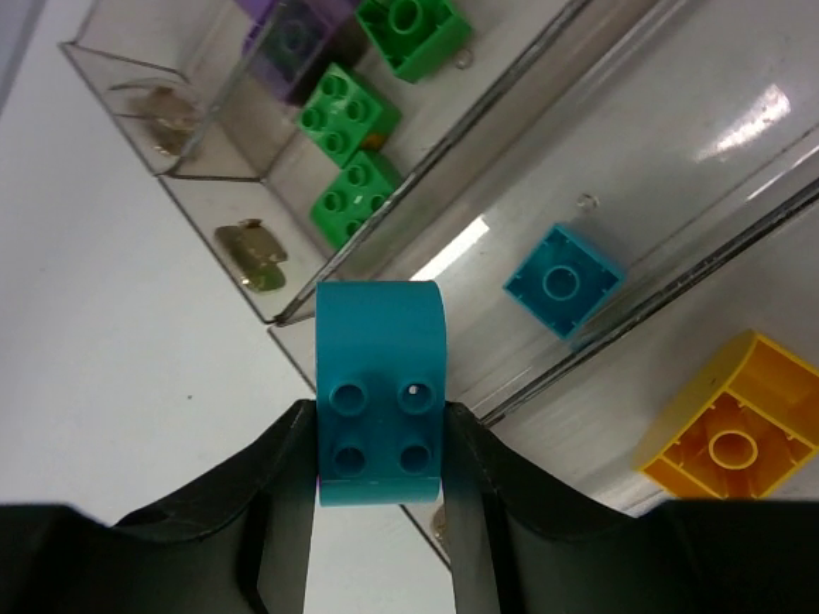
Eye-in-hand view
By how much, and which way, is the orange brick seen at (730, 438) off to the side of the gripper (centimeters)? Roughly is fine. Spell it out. Eleven centimetres right.
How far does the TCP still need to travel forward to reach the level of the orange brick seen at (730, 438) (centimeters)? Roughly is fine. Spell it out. One centimetre.
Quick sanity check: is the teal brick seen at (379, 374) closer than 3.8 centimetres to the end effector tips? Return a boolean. True
